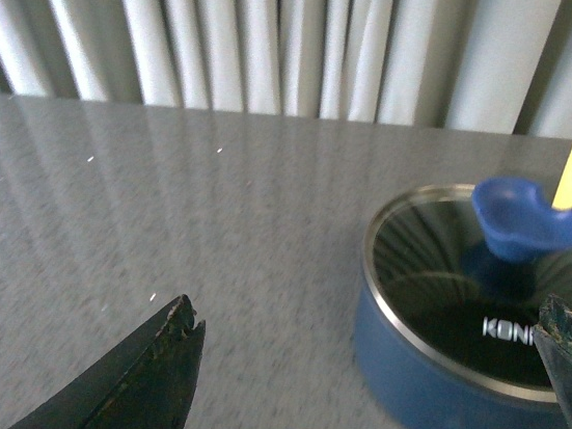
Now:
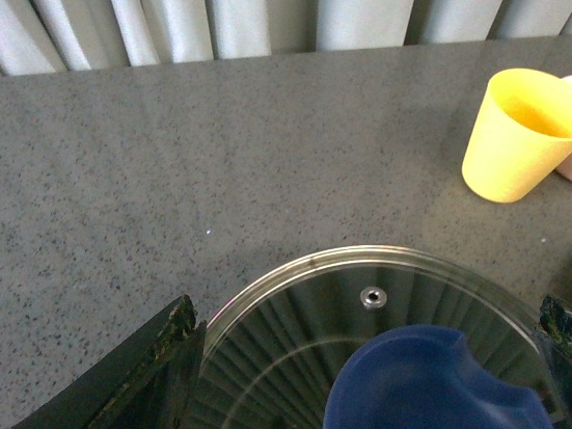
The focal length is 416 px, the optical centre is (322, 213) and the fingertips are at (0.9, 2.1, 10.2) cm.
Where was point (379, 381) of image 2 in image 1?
[496, 198]
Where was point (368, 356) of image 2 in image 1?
[483, 185]
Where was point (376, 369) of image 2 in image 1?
[489, 192]
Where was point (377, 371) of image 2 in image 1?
[490, 192]
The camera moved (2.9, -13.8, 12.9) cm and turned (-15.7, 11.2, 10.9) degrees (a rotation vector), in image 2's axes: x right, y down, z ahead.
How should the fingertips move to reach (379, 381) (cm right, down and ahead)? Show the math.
In image 1: (496, 198)
Lens distortion: small
Without the rotation = (496, 198) rotated by (15.7, -11.2, -10.9) degrees = (397, 59)
Shift in y = 59 - 381 = -322 px
Pixels from centre = 59 - 213 = -154 px
Depth = (focal length * move down - pixels from centre * move ahead) / shift = (416 * (-13.8) - (-154) * 12.9) / (-322) = (-5740.8 - (-1986.6)) / (-322) = -3754.2 / (-322) = 11.7 cm
Right of the camera = (x - centre x) * depth / focal length = (379 - 322) * 11.7 / 416 = 1.6 cm
Down from the camera = (y - centre y) * depth / focal length = (381 - 213) * 11.7 / 416 = 4.7 cm
From the fingertips = (right, down, depth) - fingertips = (1.6, 4.7, 11.7) - (0.9, 2.1, 10.2) = (0.7, 2.6, 1.5) cm
Would closing now pinch that exact spot? no
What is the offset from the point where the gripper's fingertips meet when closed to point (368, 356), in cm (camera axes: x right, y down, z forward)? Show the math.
In image 1: (483, 185)
Lens distortion: small
Without the rotation = (483, 185) rotated by (15.7, -11.2, -10.9) degrees = (383, 47)
Shift in y = 47 - 356 = -309 px
Pixels from centre = 47 - 213 = -166 px
Depth = (focal length * move down - pixels from centre * move ahead) / shift = (416 * (-13.8) - (-166) * 12.9) / (-309) = (-5740.8 - (-2141.4)) / (-309) = -3599.4 / (-309) = 11.6 cm
Right of the camera = (x - centre x) * depth / focal length = (368 - 322) * 11.6 / 416 = 1.3 cm
Down from the camera = (y - centre y) * depth / focal length = (356 - 213) * 11.6 / 416 = 4.0 cm
From the fingertips = (right, down, depth) - fingertips = (1.3, 4.0, 11.6) - (0.9, 2.1, 10.2) = (0.4, 1.9, 1.4) cm
Would closing now pinch that exact spot? no
